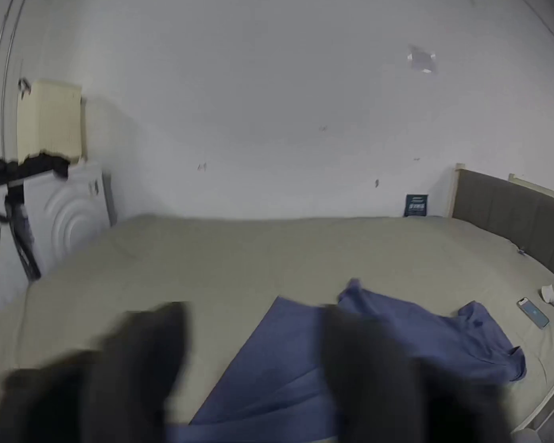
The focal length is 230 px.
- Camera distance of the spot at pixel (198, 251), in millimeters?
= 766
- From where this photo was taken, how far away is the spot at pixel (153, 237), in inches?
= 33.1
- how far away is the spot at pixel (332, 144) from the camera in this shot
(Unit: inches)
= 43.8
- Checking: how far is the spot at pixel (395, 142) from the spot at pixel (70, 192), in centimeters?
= 169.4
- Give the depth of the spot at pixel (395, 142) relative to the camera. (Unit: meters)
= 1.116
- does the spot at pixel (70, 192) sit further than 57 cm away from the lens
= yep
